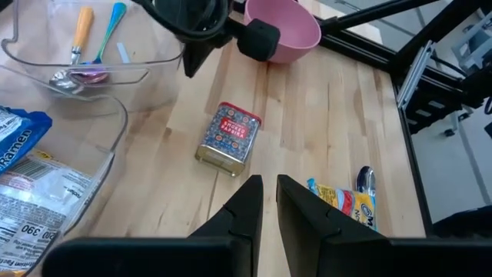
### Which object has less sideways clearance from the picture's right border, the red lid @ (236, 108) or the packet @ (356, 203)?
the packet

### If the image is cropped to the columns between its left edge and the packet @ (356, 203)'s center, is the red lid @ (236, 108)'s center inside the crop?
yes

